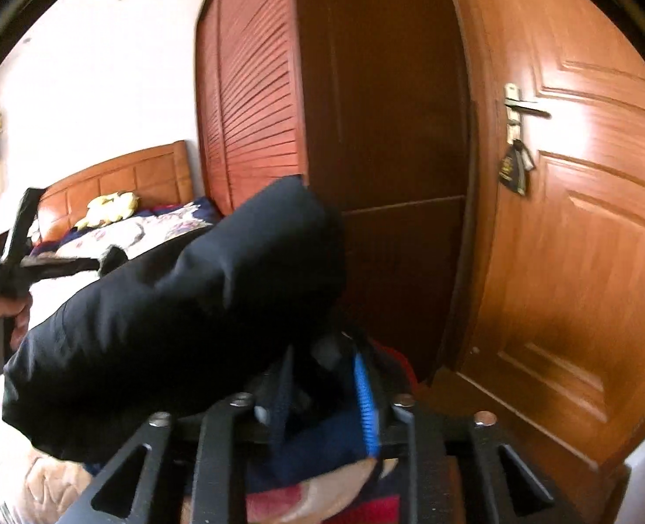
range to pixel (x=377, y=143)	428 mm.
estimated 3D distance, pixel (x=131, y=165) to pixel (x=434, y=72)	1995 mm.
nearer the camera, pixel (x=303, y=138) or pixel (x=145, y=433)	Pixel (x=145, y=433).
